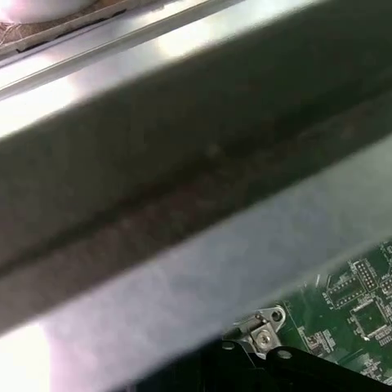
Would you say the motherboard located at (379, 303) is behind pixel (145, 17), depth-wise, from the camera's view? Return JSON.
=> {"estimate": false}
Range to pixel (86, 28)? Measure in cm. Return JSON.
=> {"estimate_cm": 20.8}
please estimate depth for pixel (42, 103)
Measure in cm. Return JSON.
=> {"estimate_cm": 19.8}
